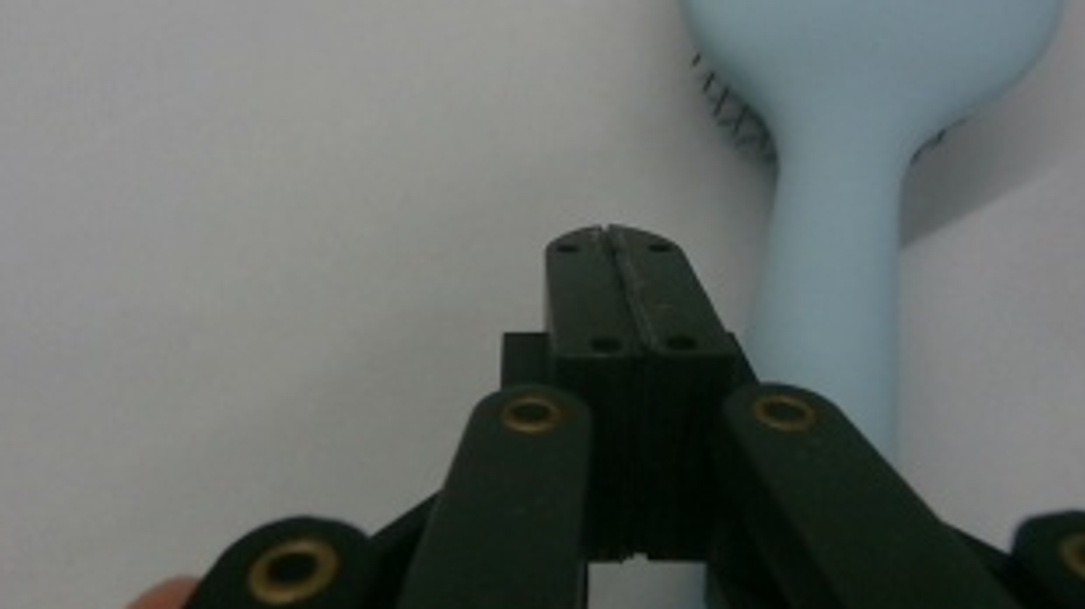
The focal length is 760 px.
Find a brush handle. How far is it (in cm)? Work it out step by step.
Location: (820, 341)
Edge pixels: (759, 287), (892, 293)
Size in the image = √((892 - 759)² + (293 - 287)²) = 133 px
True size ≈ 2.1 cm
Distance from the camera = focal length × true size / size in the image = 760 × 2.1 / 133 = 12.0 cm
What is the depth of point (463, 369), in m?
0.168
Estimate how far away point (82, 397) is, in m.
0.179
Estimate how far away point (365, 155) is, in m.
0.204
